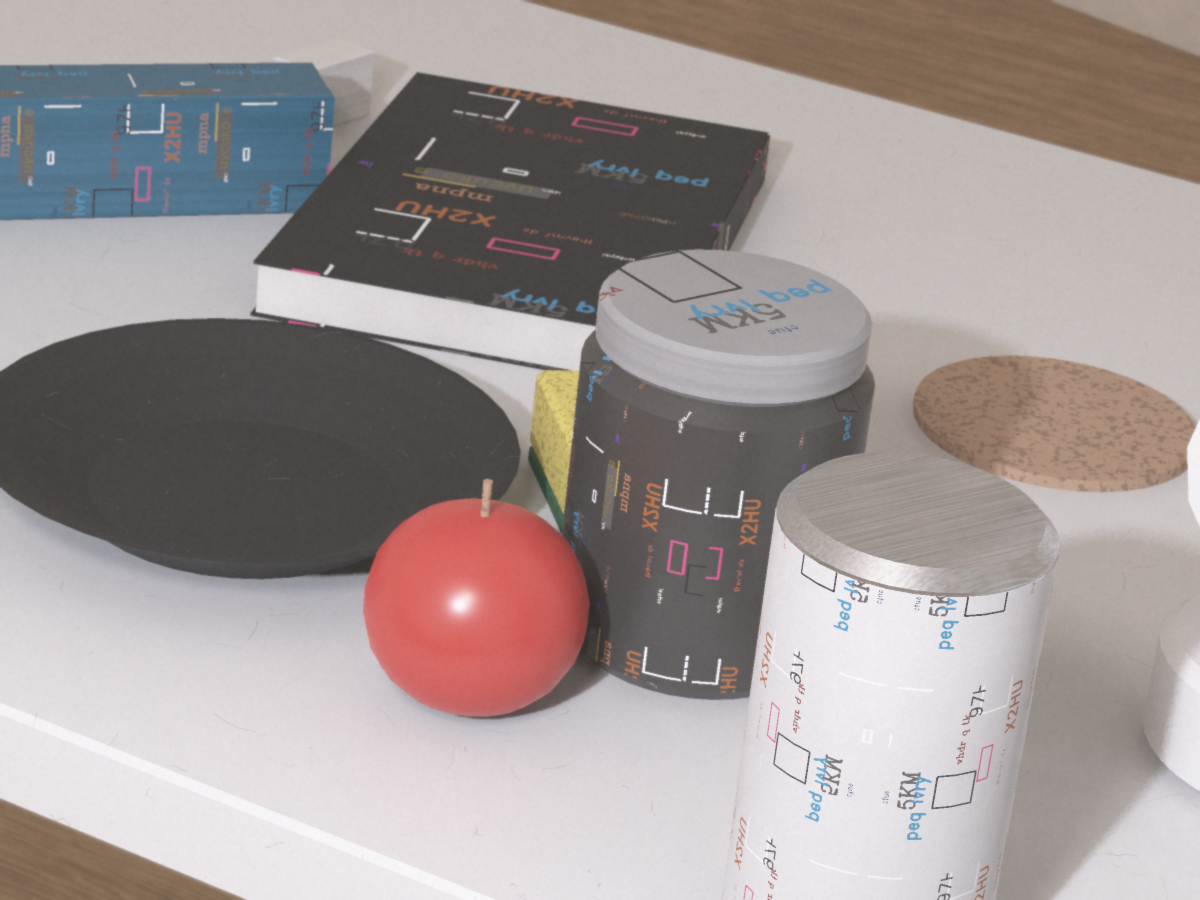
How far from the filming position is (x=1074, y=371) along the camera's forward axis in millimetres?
1125

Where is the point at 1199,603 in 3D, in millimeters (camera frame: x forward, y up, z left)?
(912, -43, -168)

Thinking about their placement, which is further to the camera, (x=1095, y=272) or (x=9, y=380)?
(x=1095, y=272)

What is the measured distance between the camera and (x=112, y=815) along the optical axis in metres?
0.859

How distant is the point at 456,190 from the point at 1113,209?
0.275 m

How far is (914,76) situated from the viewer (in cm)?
410.2

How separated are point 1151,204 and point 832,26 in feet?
9.825

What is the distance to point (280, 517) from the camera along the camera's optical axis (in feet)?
3.182

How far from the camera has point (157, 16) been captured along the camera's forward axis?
1.372 metres

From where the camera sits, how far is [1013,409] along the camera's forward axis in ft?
3.582

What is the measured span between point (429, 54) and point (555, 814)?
58.2 centimetres

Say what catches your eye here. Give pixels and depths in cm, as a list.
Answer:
- book (502, 218): 115.5 cm
- jar (702, 453): 86.7 cm

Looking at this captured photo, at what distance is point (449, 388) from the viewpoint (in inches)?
40.25

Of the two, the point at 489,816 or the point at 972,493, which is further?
the point at 489,816

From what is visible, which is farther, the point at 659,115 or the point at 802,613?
the point at 659,115

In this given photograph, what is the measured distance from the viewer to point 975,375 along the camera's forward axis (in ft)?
3.654

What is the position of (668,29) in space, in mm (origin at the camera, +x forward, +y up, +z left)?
(4171, 539, -88)

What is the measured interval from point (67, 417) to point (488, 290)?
165mm
